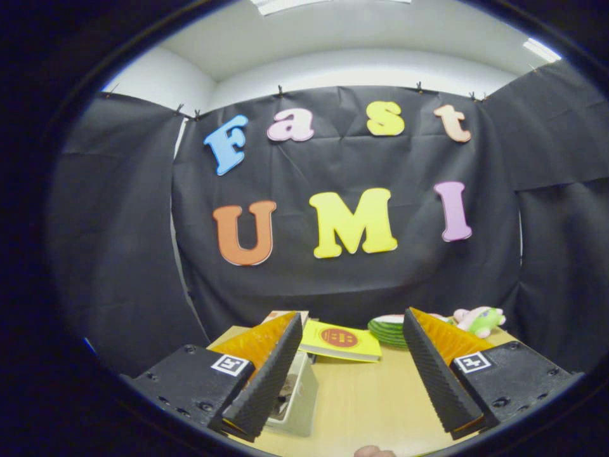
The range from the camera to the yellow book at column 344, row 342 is 0.570 metres.
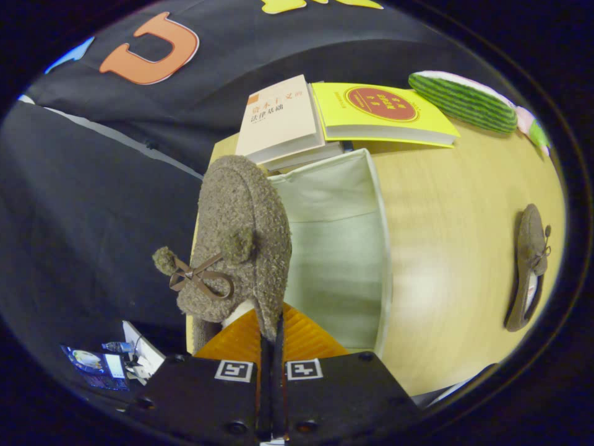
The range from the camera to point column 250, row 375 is 0.055 metres.
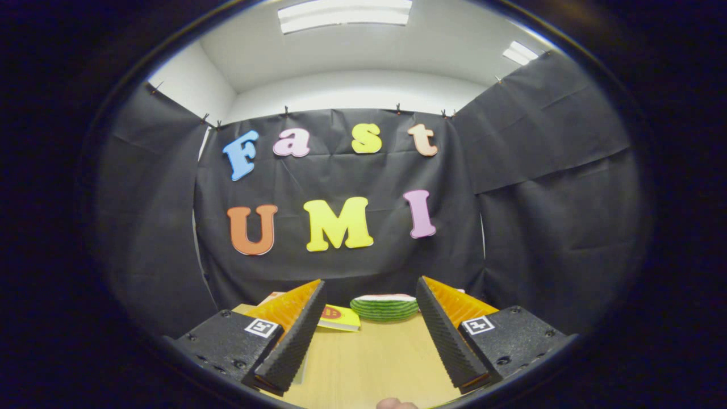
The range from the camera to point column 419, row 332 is 0.538 metres.
